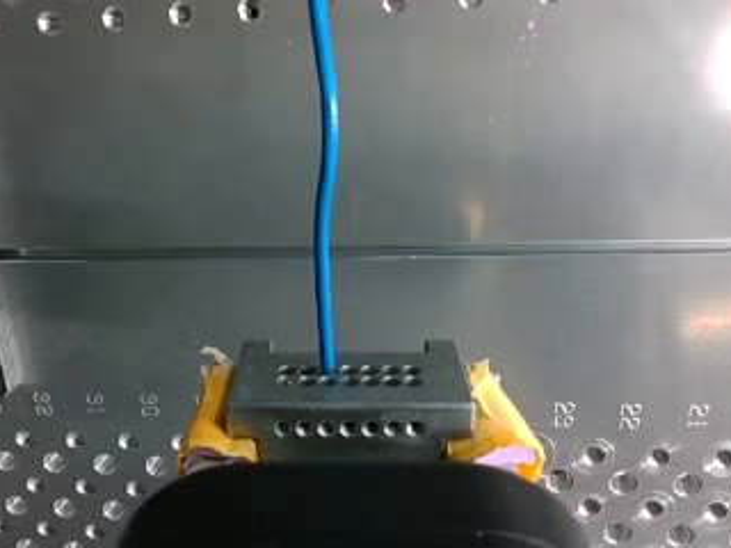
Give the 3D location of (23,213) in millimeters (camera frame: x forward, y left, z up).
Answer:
(219, 110, 20)

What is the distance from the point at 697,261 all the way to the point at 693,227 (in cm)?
1.0

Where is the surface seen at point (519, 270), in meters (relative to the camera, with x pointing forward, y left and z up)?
(0.208, -0.046, 0.001)

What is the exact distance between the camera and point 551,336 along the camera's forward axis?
214 mm

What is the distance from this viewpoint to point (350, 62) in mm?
194

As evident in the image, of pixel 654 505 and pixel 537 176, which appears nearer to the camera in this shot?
pixel 537 176

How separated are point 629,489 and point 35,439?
209 millimetres

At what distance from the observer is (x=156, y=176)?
0.689ft

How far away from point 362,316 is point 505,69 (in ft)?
0.28

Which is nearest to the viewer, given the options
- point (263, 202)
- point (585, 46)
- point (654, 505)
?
point (585, 46)

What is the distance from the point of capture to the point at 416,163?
0.20 meters

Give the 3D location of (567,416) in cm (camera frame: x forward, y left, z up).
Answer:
(22.2, -6.5, -4.6)

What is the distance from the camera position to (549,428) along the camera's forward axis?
224mm

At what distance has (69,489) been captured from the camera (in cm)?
25.3

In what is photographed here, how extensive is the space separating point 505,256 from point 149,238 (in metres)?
0.11

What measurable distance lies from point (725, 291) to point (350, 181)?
11.3cm

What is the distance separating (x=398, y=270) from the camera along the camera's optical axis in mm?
212

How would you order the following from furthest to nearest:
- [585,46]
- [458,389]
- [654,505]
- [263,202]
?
[654,505] > [263,202] > [585,46] > [458,389]

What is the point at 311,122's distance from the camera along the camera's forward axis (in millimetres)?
200

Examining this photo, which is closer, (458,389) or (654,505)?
(458,389)

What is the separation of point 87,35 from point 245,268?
0.08 m

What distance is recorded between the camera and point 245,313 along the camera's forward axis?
222mm
